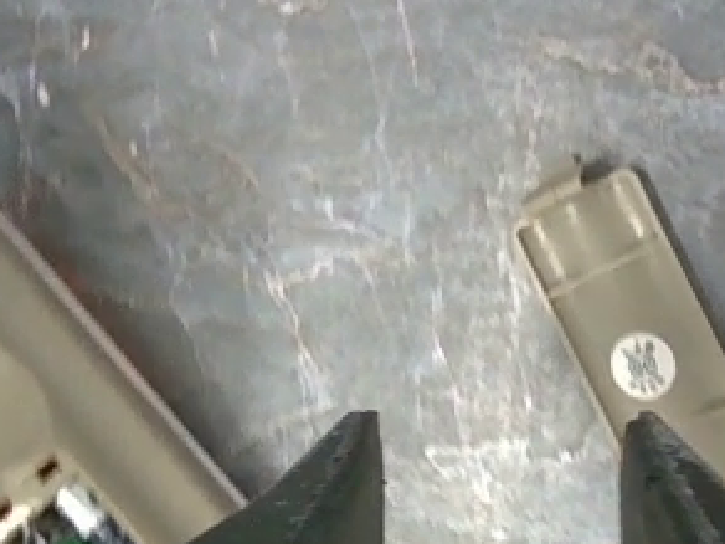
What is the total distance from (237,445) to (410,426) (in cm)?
3.9

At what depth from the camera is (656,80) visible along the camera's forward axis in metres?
0.167

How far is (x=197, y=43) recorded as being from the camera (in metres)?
0.206

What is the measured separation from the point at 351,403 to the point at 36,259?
0.233 feet

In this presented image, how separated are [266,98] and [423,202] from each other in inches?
1.41

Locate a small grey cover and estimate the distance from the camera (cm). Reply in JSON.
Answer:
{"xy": [646, 358], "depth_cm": 17.3}

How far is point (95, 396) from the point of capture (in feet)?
0.709

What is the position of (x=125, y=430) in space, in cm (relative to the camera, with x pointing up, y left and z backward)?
(-3.1, 4.5, -21.5)

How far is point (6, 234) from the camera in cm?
22.7

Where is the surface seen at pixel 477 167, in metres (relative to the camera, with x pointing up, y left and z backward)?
(0.018, -0.020, -0.184)

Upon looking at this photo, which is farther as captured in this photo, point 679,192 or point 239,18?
point 239,18

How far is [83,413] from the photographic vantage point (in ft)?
0.704

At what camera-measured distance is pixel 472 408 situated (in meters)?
0.192

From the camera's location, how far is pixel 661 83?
167 millimetres

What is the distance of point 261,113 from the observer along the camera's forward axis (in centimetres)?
20.2

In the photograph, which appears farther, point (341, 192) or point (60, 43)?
point (60, 43)

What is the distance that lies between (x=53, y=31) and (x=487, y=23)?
0.299 feet

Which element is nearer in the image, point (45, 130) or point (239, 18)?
point (239, 18)
